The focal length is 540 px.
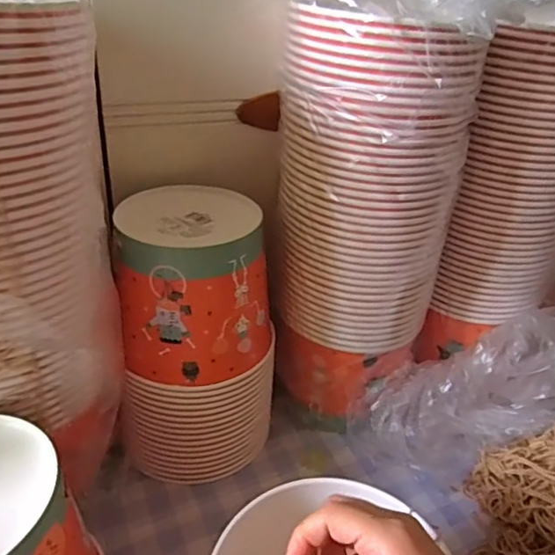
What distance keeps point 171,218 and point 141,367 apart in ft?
0.448

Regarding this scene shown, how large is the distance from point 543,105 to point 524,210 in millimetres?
104

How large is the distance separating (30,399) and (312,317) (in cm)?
25.0

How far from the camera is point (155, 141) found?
21.63 inches

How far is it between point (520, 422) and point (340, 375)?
0.622 feet

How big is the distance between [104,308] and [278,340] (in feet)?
0.678

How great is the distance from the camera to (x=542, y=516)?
0.488 meters

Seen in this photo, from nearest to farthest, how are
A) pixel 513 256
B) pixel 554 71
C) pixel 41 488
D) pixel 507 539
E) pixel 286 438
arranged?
pixel 41 488 < pixel 554 71 < pixel 507 539 < pixel 513 256 < pixel 286 438

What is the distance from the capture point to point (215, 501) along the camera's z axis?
21.45 inches

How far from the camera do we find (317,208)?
0.469 meters

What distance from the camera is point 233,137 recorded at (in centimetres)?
54.6

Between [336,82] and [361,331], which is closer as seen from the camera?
[336,82]

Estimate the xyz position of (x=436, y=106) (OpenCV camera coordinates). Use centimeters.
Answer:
(12.1, -13.0, 39.8)

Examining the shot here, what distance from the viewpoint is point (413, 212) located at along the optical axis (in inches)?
17.97

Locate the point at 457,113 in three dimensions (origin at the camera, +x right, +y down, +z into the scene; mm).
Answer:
(142, -129, 412)

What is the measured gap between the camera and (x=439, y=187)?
449 millimetres

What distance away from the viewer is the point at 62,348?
1.273ft

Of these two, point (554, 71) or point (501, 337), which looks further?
point (501, 337)

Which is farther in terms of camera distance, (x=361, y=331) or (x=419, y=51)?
(x=361, y=331)

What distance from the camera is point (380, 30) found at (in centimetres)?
37.5

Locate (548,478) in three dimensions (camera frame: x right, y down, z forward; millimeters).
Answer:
(253, 188, 499)

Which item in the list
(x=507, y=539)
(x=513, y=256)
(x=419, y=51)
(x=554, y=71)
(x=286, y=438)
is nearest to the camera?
(x=419, y=51)

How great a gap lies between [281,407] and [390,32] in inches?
16.59
